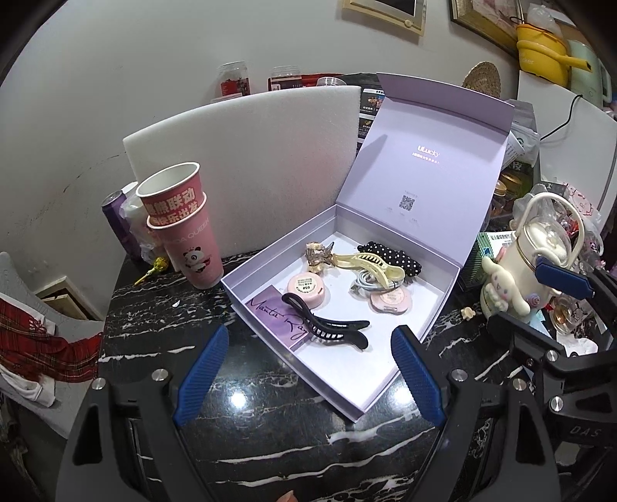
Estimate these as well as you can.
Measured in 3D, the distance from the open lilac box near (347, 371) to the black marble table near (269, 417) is 10.2 centimetres.
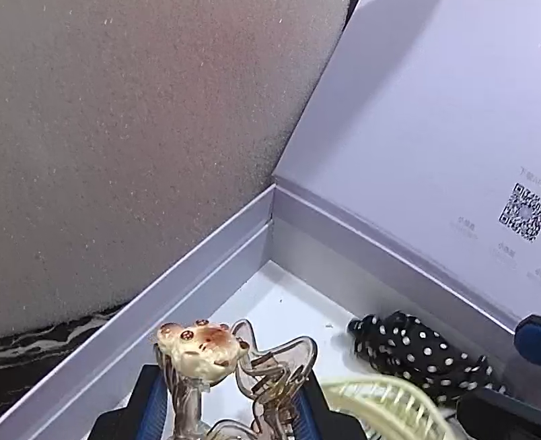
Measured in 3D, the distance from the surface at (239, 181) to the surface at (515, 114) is 13.5 centimetres.
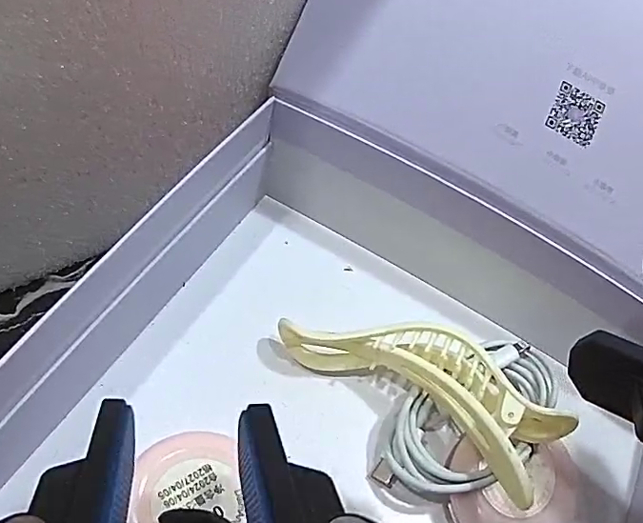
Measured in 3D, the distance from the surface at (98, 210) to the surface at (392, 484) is 15.5 centimetres.
